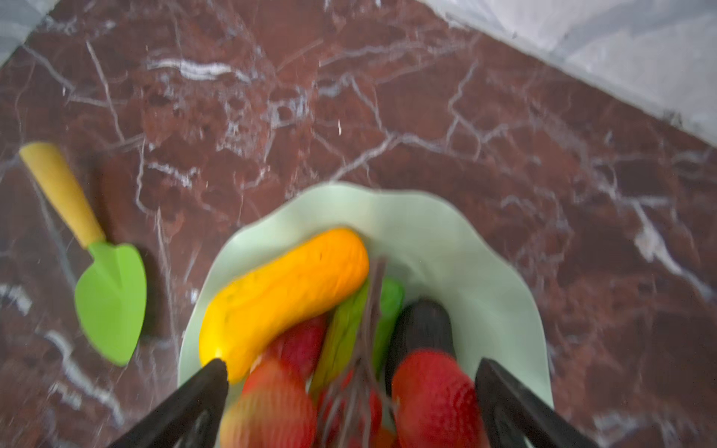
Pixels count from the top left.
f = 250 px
fingertip approach distance the fruit bowl at [446, 240]:
8 cm
wrist-cam TCP alignment to the fruit bowl at [446, 240]:
Right by 7 cm, up by 0 cm
